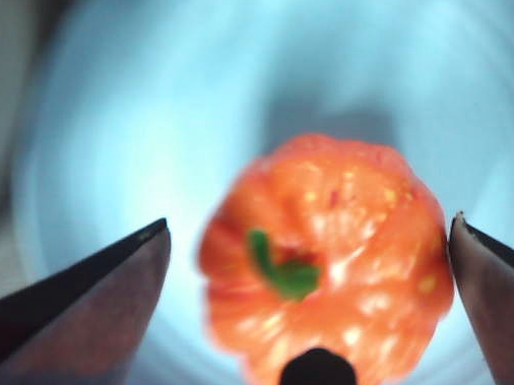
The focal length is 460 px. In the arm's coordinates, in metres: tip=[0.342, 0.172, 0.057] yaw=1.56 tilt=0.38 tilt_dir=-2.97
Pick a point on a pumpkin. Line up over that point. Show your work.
Pumpkin: at (328, 265)
Where the gripper would land: (310, 230)
Gap right in the picture ~ 0.006 m
Gap up in the picture ~ -0.008 m
Picture right, in the arm's axes = (cos(yaw), sin(yaw)) = (cos(1.56), sin(1.56)) = (0.011, 1.000)
Picture up, in the arm's axes = (-sin(yaw), cos(yaw)) = (-1.000, 0.011)
Move = gap right * picture right + gap up * picture up = 0.006 * (0.011, 1.000) + (-0.008) * (-1.000, 0.011) = (0.008, 0.006) m
New position = tip + move = (0.342, 0.172) + (0.008, 0.006) = (0.350, 0.178) m
Length of the move = sqrt(0.008**2 + 0.006**2) = 0.010 m
Lined up before the move (within 0.02 m)? 0.010 < 0.02, so yes
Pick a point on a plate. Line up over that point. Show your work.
Plate: at (313, 53)
Where the gripper would land: (310, 230)
Gap right in the picture ~ -0.003 m
Gap up in the picture ~ 0.060 m
Picture right, in the arm's axes = (cos(yaw), sin(yaw)) = (cos(1.56), sin(1.56)) = (0.011, 1.000)
Picture up, in the arm's axes = (-sin(yaw), cos(yaw)) = (-1.000, 0.011)
Move = gap right * picture right + gap up * picture up = -0.003 * (0.011, 1.000) + 0.060 * (-1.000, 0.011) = (-0.060, -0.002) m
New position = tip + move = (0.342, 0.172) + (-0.060, -0.002) = (0.282, 0.170) m
Length of the move = sqrt((-0.060)**2 + (-0.002)**2) = 0.060 m
Lined up before the move (within 0.02 m)? 0.060 >= 0.02, so no
